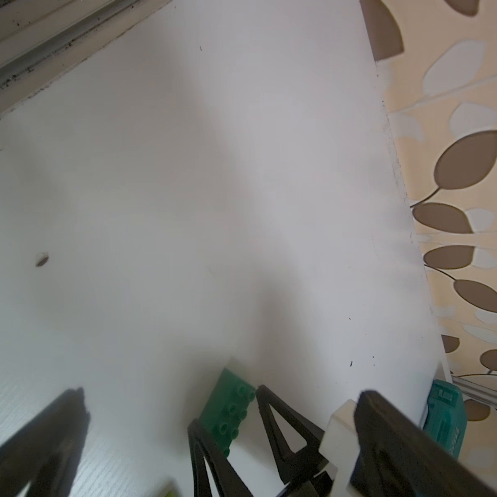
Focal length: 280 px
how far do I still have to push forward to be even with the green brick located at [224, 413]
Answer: 9.4 centimeters
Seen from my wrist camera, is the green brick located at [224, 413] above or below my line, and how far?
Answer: Down: 14.5 centimeters
